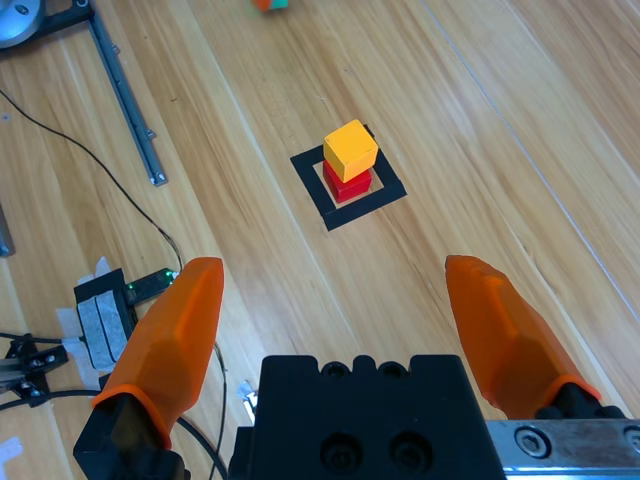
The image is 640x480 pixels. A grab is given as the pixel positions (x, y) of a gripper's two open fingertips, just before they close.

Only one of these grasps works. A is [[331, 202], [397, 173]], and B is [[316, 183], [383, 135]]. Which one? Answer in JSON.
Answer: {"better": "B", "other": "misses"}

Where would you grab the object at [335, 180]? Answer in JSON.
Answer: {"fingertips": [[316, 172], [381, 144]]}

